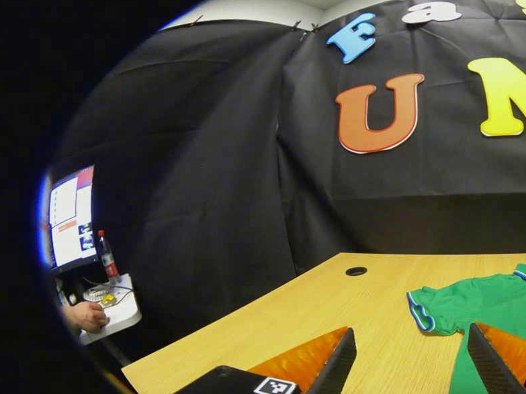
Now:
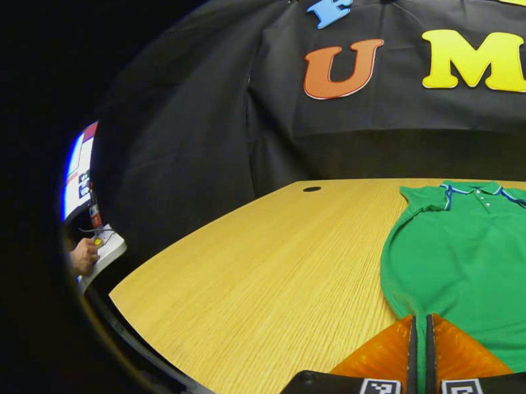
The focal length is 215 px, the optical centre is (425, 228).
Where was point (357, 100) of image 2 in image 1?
[403, 154]
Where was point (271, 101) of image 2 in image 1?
[303, 152]
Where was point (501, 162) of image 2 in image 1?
out of view
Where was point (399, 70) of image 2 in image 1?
[449, 112]
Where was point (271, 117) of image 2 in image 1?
[305, 171]
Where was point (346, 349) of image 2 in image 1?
out of view
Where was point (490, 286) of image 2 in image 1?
out of view
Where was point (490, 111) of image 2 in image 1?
out of view
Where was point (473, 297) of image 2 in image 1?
out of view
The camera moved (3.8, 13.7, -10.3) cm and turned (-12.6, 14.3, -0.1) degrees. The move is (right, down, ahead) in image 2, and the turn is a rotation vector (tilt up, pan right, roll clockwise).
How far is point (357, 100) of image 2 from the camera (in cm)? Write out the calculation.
In image 1: (403, 154)
Lens distortion: too large to triangulate
Depth by eye ≈ 55.9 cm
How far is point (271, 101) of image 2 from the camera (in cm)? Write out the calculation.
In image 1: (303, 152)
Lens distortion: too large to triangulate
Depth by eye ≈ 51.3 cm
